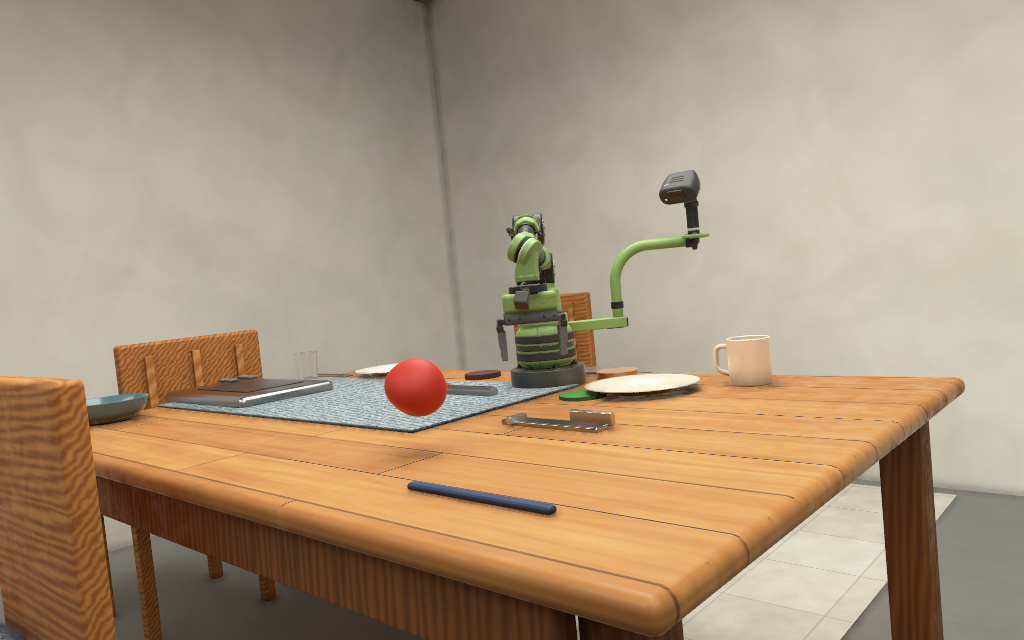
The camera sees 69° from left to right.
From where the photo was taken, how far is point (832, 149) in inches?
123.55

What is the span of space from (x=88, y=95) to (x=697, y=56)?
9.011 feet

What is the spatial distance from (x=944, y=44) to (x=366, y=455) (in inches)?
110.47

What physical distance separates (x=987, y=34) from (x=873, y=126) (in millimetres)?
482

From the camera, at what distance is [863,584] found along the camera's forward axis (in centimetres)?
218.1

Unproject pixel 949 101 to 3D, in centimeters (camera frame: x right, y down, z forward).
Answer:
(167.8, -83.8, 283.5)

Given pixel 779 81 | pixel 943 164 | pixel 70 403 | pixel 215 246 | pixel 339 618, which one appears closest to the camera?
pixel 70 403

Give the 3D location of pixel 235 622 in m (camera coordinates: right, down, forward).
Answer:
(-0.882, 0.965, 2.356)

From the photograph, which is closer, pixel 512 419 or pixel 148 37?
pixel 512 419

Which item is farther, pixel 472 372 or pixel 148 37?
pixel 148 37

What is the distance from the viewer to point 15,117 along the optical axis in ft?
9.849

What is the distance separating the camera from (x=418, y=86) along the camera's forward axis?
15.122 ft

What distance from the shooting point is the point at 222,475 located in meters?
1.142

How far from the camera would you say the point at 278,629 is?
89.59 inches

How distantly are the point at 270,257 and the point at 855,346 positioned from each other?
2.829 m

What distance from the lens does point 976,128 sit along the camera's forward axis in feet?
9.139

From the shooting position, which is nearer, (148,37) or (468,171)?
(148,37)

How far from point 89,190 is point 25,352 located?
734 mm

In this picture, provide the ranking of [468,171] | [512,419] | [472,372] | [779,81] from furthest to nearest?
[468,171] > [779,81] > [472,372] > [512,419]

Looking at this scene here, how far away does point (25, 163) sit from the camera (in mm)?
3022

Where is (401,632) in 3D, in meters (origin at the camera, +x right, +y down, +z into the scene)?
(-0.325, 0.920, 2.176)

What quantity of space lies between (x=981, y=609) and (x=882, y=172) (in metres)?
1.742

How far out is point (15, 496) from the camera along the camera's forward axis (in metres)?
1.160
